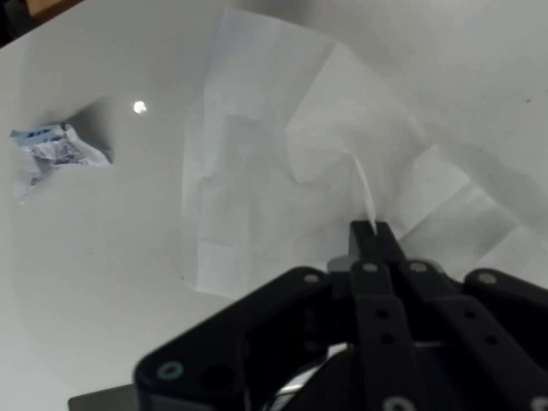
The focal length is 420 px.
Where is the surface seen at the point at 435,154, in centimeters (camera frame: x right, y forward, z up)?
(6.5, 16.5, 2.0)

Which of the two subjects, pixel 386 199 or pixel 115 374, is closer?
pixel 386 199

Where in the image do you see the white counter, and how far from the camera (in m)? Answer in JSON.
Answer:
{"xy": [113, 273], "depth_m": 0.222}

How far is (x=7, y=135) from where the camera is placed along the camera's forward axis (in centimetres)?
25.1

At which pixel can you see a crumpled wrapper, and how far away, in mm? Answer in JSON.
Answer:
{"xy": [53, 149], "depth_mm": 219}

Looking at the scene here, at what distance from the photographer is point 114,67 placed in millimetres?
225

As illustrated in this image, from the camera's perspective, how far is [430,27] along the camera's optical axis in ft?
0.557

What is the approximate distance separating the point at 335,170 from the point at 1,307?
0.693 feet

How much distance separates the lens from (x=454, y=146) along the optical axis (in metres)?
0.165

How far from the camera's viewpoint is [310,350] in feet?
0.403

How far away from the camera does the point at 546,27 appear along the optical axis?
6.08 inches

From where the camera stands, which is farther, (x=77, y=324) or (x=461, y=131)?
(x=77, y=324)

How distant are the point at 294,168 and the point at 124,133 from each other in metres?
0.101

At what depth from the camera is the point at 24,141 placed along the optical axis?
22.0 centimetres

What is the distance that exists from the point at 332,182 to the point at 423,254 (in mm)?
46

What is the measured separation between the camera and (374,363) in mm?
79

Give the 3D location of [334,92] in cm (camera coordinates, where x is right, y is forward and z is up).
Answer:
(2.6, 17.4, 4.7)

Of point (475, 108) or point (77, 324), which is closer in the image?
point (475, 108)

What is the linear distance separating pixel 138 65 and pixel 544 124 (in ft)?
0.620

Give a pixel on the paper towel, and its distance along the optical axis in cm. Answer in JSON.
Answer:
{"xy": [261, 171], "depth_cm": 18.2}
